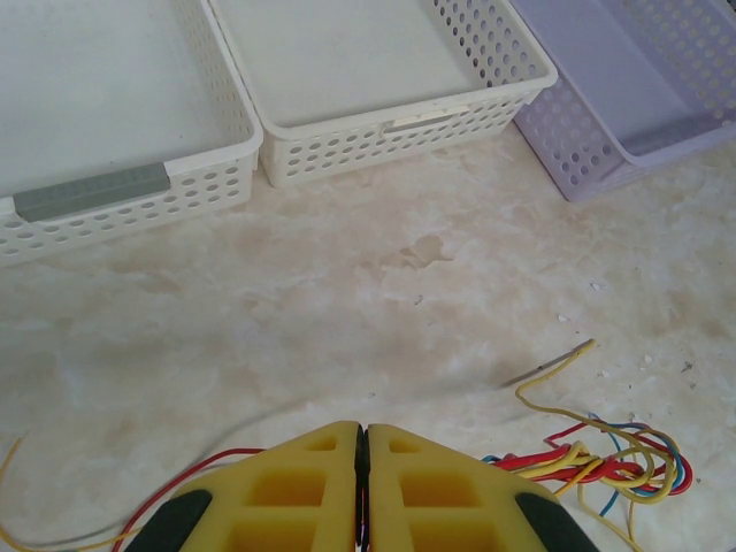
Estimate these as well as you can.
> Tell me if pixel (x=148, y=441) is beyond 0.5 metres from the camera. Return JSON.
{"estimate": false}
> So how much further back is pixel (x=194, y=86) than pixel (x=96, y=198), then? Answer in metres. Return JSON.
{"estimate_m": 0.13}
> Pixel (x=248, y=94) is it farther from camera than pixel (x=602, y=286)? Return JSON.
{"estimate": false}
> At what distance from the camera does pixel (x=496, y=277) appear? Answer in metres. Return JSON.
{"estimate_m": 0.38}
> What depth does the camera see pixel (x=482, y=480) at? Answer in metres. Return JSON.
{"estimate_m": 0.07}
